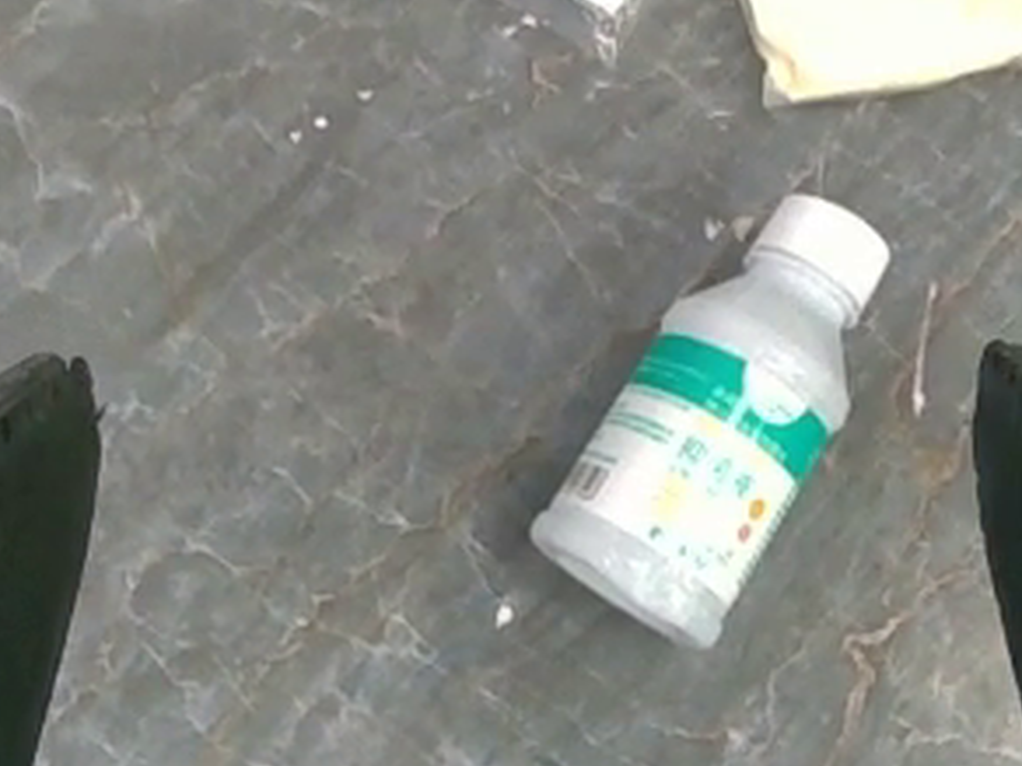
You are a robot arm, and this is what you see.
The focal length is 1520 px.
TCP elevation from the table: 0.213 meters.
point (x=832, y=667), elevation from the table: 0.000 meters.
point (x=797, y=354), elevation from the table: 0.043 meters.
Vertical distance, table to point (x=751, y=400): 0.045 meters.
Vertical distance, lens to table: 0.359 meters.
